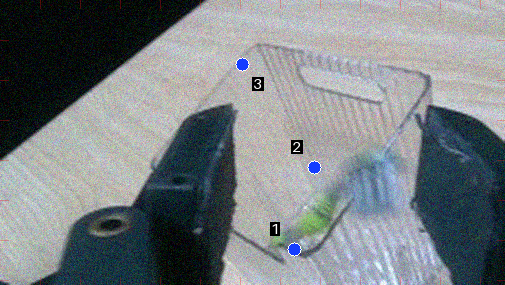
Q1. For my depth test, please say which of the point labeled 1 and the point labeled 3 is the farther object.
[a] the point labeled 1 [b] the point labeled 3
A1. [b]

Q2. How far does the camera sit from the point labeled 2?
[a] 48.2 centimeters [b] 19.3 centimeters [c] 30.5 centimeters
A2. [c]

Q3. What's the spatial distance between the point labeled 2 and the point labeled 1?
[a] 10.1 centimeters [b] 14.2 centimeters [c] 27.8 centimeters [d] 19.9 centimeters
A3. [b]

